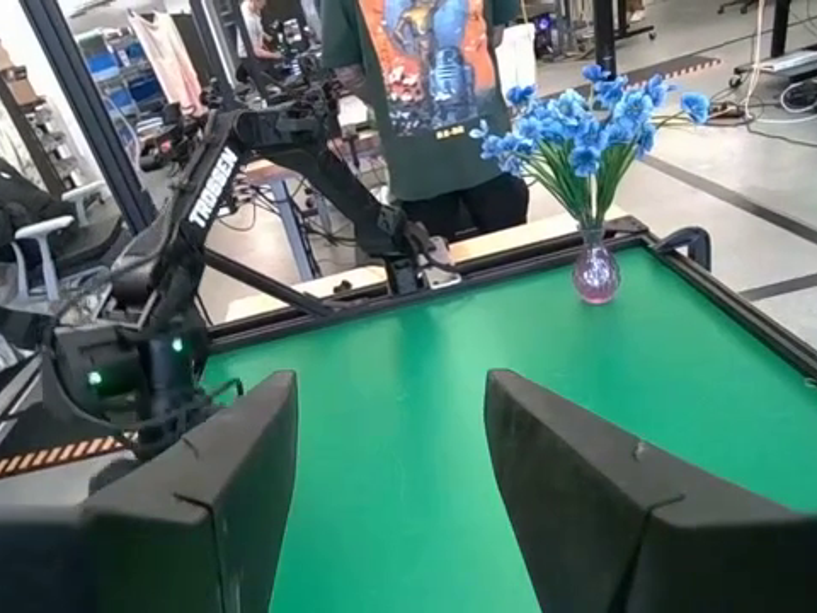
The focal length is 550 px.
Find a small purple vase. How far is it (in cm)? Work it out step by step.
Pixel: (598, 278)
Edges: (596, 227), (596, 303)
Span in pixels = 303 - 227 = 76 px
Real span ~ 10.5 cm
Distance = focal length * real span / span in pixels = 550 * 10.5 / 76 = 76.0 cm
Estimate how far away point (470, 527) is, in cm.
51.7
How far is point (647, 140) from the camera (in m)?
0.606
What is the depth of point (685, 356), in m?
0.625
